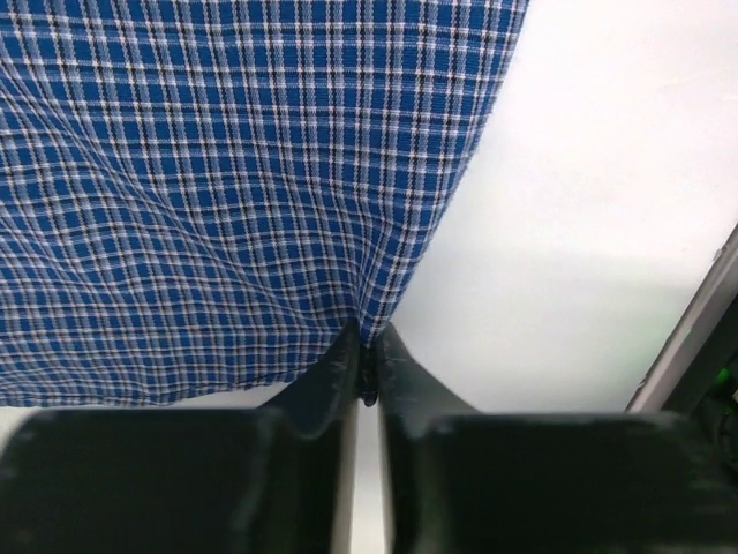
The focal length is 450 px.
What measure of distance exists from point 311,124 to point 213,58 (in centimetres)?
2.7

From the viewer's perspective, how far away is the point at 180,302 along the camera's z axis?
0.145m

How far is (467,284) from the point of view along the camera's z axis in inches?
5.77

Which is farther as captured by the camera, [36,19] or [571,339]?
[571,339]

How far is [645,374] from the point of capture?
0.551ft

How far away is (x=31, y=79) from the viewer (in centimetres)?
10.6

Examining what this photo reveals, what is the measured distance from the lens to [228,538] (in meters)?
0.029

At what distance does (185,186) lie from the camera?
12.3cm

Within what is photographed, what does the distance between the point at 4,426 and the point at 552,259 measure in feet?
0.688

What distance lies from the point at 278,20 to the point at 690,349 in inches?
6.60

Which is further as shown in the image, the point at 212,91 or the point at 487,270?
the point at 487,270

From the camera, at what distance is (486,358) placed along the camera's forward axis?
163 mm

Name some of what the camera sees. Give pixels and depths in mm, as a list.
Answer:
- checked cloth (232,173): 122 mm

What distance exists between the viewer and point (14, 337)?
0.146m

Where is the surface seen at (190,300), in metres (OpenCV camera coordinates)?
(-0.059, 0.007, 0.145)

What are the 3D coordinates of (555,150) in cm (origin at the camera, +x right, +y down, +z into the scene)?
(5.0, -3.5, 12.4)

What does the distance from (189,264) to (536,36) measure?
115 millimetres

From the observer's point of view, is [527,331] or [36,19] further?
[527,331]
